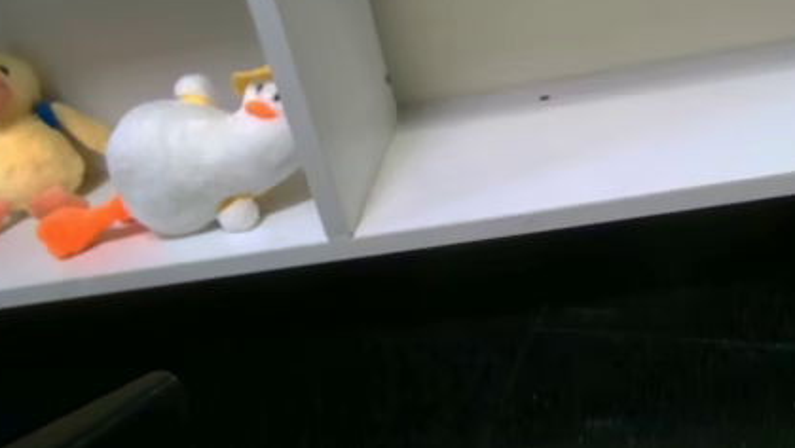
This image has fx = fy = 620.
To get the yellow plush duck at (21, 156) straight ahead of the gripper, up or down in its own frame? down
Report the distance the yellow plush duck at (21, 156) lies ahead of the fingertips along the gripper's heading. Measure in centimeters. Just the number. 30.2
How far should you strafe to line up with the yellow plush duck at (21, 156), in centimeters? 31.6 to the left
